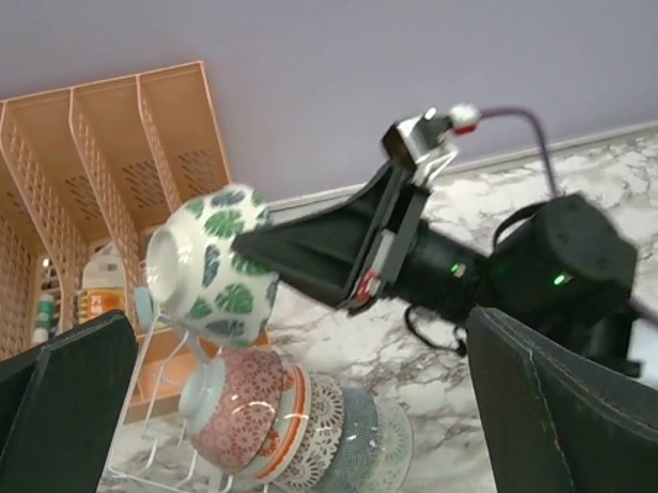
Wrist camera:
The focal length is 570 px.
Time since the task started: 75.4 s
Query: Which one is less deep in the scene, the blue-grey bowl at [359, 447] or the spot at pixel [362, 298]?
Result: the spot at pixel [362, 298]
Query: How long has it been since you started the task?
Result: It has been 75.4 seconds since I started the task.
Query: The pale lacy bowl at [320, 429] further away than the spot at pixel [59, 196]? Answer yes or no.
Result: no
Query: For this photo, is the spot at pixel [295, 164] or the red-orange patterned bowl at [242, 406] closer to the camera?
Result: the red-orange patterned bowl at [242, 406]
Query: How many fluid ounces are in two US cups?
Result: 16 fluid ounces
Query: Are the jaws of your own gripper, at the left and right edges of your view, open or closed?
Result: My gripper is open, with its jaws spread wide apart.
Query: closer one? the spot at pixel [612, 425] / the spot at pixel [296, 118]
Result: the spot at pixel [612, 425]
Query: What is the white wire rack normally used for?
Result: Holding dishes while they dry
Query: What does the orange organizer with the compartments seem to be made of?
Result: It seems to be made of plastic.
